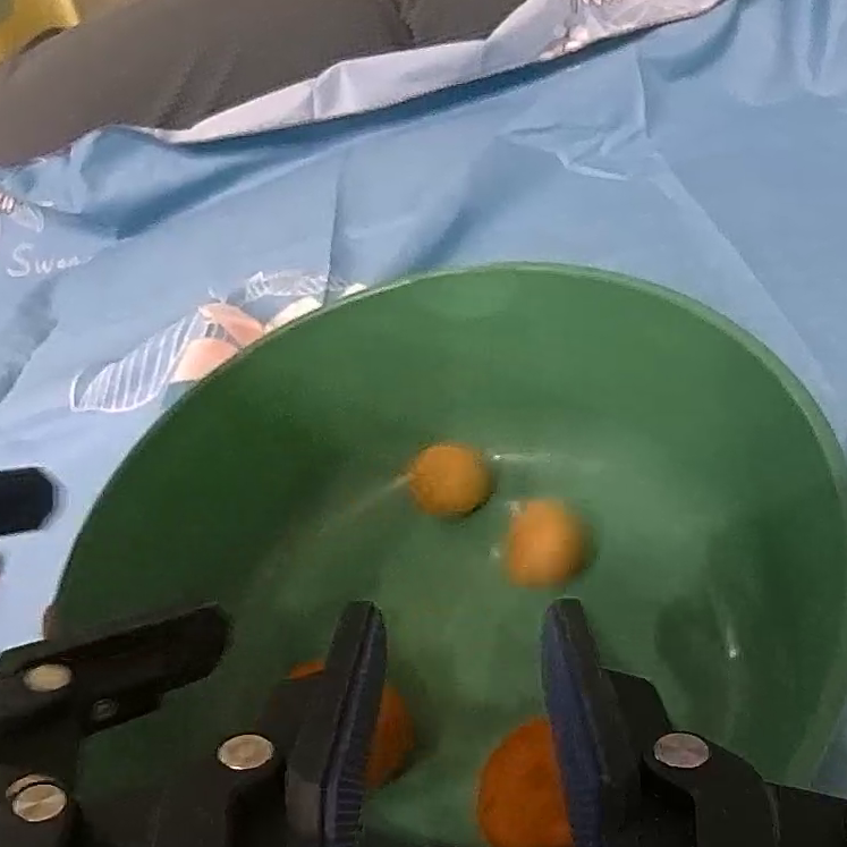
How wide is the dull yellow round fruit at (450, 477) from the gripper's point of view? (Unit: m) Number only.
0.029
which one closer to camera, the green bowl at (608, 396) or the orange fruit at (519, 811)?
orange fruit
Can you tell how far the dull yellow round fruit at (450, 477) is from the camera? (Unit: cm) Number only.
23.8
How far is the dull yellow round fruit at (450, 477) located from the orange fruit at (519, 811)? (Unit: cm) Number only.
12.1
